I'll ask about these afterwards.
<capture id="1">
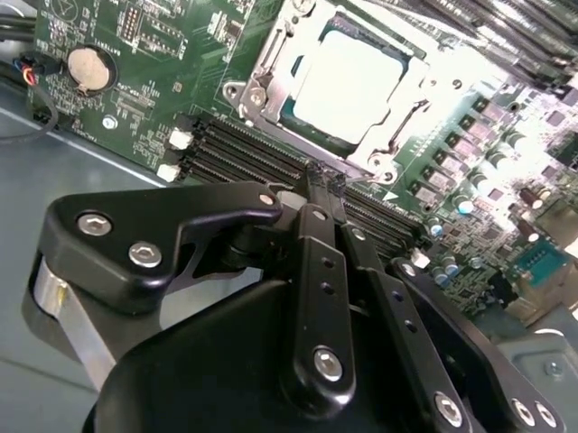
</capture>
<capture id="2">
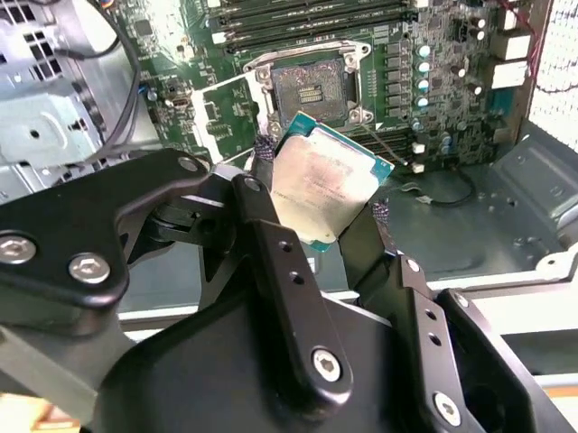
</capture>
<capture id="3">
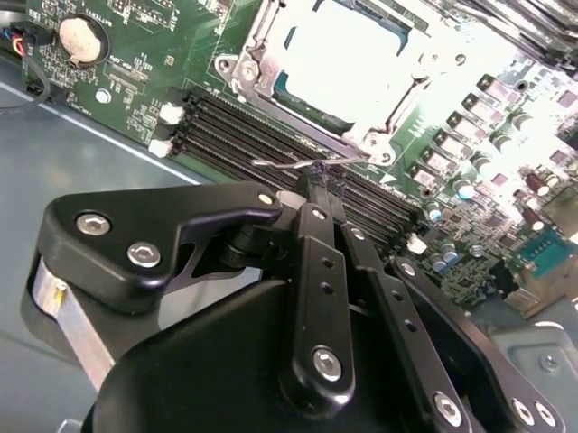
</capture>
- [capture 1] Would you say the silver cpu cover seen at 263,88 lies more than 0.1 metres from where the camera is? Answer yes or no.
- Yes
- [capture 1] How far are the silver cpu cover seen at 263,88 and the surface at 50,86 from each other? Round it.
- Roughly 0.11 metres.
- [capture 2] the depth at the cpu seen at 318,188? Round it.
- The cpu seen at 318,188 sits about 0.14 metres away.
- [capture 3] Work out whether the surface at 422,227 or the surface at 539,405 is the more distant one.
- The surface at 422,227, I'd say.
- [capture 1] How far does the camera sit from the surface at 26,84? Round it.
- The surface at 26,84 sits about 0.20 metres away.
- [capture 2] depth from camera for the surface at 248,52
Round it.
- About 0.28 metres from the camera.
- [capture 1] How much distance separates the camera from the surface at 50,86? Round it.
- About 0.18 metres from the camera.
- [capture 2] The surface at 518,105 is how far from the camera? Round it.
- Its depth is about 0.28 metres.
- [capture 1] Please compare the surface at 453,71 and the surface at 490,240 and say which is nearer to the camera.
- The surface at 453,71 is nearer the lens.
